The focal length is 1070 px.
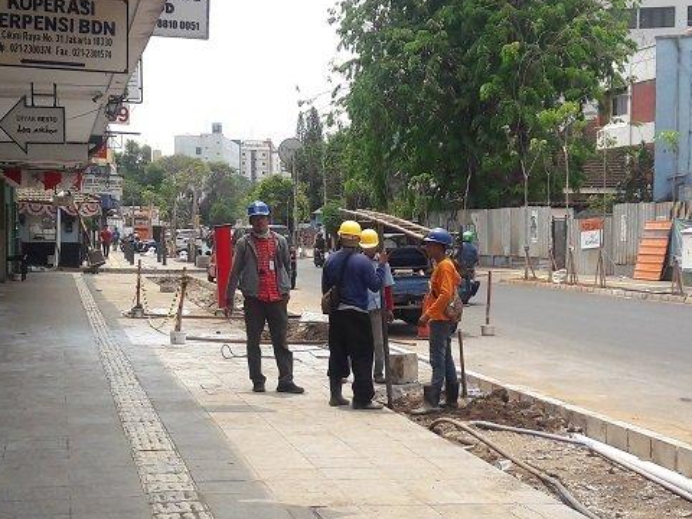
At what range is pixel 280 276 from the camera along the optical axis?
34.9 feet

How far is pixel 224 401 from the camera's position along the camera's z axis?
9.98 m

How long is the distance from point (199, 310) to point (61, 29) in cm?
1373

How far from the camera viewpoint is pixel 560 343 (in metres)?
15.9

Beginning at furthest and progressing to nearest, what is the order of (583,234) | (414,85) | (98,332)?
(414,85) → (583,234) → (98,332)

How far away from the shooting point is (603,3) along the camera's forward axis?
138 feet

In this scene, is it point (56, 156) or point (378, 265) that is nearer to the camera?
point (378, 265)

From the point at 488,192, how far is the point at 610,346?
28.2 m

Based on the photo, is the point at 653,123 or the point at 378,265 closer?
the point at 378,265

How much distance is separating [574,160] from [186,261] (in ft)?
67.1

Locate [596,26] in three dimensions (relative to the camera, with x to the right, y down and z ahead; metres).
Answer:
(9.18, -8.55, 38.69)

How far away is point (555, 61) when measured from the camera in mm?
38683

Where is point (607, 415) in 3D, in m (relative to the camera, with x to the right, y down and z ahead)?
(2.37, 1.42, 9.56)

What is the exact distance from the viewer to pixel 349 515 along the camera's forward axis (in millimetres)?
6047

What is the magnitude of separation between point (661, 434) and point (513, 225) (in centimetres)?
3189

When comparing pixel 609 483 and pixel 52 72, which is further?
pixel 52 72

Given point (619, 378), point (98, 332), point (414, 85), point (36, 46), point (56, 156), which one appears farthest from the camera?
point (414, 85)

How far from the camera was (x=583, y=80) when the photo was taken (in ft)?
126

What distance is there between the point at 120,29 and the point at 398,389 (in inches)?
187

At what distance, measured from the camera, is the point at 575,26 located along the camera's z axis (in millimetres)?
38577

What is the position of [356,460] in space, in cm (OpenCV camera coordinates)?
(8, 142, 754)

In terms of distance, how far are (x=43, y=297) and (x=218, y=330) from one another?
827cm

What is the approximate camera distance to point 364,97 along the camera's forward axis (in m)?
41.0
